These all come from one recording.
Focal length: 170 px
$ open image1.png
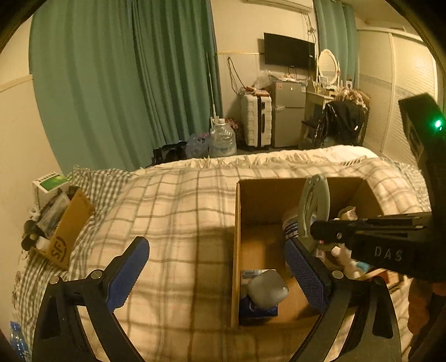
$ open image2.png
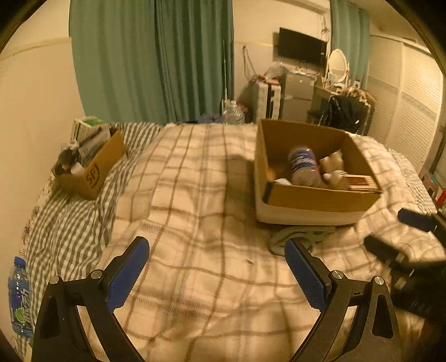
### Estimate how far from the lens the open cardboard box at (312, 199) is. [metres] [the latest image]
0.21 meters

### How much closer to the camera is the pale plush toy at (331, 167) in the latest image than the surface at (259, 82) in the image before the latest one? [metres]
1.39 meters

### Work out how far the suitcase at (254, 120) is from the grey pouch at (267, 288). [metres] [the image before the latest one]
1.75 meters

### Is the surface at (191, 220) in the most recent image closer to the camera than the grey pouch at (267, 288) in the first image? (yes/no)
No

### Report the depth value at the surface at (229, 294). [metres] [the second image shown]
0.18 meters

